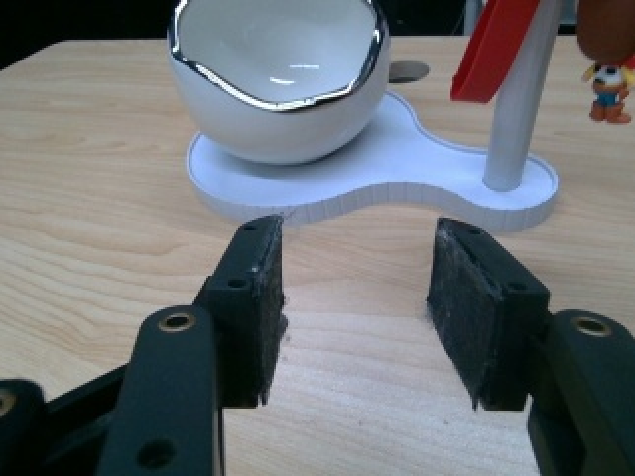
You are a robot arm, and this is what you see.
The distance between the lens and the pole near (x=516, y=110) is 20.5 cm.
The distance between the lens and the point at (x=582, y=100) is 31.4 cm.
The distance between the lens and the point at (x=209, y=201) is 28.2 cm.
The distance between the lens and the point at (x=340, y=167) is 27.7 cm.
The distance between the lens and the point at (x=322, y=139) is 24.9 cm.
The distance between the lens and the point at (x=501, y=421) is 16.3 cm.
